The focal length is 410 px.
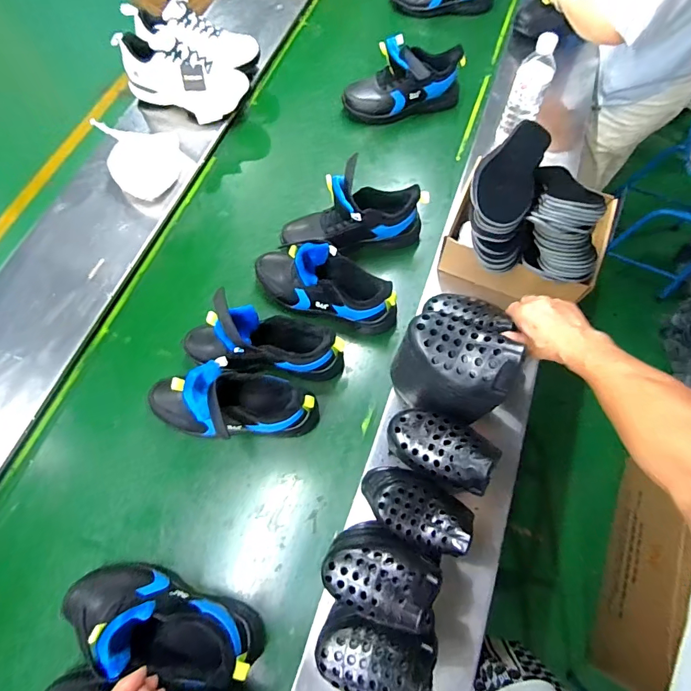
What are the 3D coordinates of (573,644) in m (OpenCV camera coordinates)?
(0.675, 0.886, 1.165)

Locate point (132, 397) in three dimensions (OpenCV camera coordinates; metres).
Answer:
(-0.399, 0.099, 0.780)

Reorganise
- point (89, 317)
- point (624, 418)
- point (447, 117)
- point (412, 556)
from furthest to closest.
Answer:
point (447, 117)
point (89, 317)
point (412, 556)
point (624, 418)

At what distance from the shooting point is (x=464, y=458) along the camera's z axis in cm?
51.0

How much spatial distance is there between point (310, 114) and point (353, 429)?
0.805 m

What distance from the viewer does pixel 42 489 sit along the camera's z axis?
70.8 cm

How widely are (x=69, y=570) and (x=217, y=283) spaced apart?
55.7 centimetres

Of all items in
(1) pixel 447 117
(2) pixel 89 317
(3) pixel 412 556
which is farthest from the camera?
(1) pixel 447 117

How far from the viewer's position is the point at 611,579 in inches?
45.37

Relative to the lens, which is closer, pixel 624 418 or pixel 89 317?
pixel 624 418

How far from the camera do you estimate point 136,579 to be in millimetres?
617

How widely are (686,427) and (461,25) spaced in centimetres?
131.2

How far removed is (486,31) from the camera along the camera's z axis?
120.4 cm

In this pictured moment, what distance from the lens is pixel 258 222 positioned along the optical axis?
3.049ft

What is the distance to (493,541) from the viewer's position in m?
0.626

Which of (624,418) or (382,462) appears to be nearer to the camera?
(624,418)

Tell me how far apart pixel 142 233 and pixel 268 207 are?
0.270m

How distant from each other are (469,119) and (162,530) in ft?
3.751

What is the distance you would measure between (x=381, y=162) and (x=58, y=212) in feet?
2.400

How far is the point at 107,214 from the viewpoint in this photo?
0.924 metres

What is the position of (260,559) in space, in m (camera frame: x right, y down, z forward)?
(-0.137, 0.347, 0.655)

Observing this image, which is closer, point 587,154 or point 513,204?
point 513,204

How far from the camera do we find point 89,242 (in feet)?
2.884
